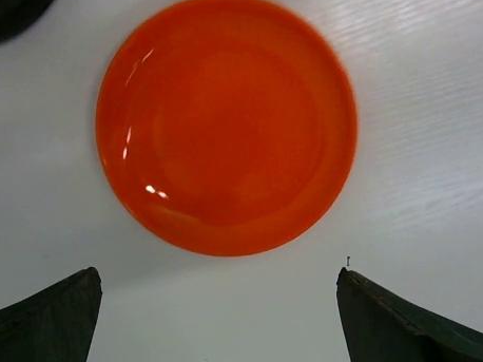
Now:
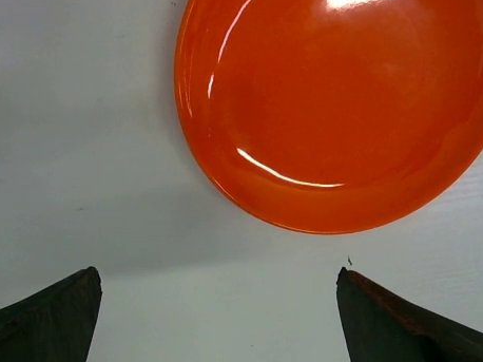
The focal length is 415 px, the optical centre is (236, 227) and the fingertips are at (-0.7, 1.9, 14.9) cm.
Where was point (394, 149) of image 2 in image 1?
[287, 180]
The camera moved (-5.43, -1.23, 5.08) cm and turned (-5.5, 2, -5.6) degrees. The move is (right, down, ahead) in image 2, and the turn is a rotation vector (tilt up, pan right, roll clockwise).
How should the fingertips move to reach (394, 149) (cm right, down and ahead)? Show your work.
Match in image 1: (287, 180)
Lens distortion: small
With the camera's turn undone = (287, 180) rotated by (5.5, -2, 5.6) degrees = (279, 144)
Parallax in x = 279 − 394 = -115 px
Pixels from centre = 279 − 236 = 43 px
Depth = (focal length × move right − pixels from centre × move ahead) / parallax = (415 × (-5.43) − 43 × 5.08) / (-115) = (-2253.45 − 218.44) / (-115) = -2471.89 / (-115) = 21.5 cm
Right of the camera = (x − centre x) × depth / focal length = (394 − 236) × 21.5 / 415 = 8.2 cm
Down from the camera = (y − centre y) × depth / focal length = (149 − 227) × 21.5 / 415 = -4.0 cm
From the fingertips = (right, down, depth) − fingertips = (8.2, -4.0, 21.5) − (-0.7, 1.9, 14.9) = (8.9, -5.9, 6.6) cm
Is that point where the fingertips would close? no
